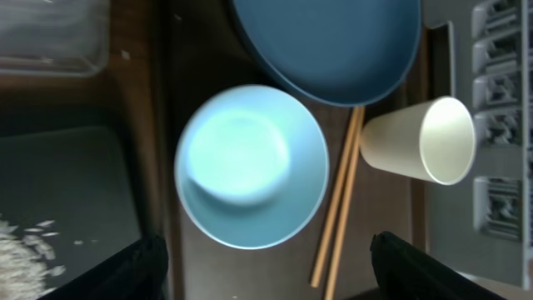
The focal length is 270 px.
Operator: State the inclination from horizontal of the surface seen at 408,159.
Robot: 80°
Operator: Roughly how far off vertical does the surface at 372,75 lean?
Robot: 32°
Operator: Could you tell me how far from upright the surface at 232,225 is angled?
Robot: 24°
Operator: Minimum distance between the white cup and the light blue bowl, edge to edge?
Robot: 6.6 centimeters
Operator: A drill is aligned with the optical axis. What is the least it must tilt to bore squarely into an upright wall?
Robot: 66°
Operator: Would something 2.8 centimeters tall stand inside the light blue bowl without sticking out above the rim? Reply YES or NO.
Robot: YES
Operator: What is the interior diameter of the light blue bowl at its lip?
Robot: 11.3 centimeters
